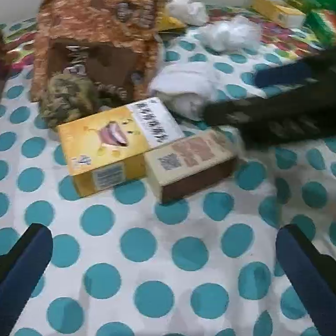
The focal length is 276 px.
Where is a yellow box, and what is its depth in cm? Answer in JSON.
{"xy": [114, 148], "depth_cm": 18.9}
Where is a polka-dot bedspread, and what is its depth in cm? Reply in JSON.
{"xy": [150, 287], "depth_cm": 15.3}
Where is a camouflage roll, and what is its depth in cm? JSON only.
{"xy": [70, 98], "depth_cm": 20.4}
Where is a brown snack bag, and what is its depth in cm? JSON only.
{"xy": [96, 49], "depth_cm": 23.9}
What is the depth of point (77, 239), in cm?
17.2
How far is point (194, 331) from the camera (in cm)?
13.4
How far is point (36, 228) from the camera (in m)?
0.096
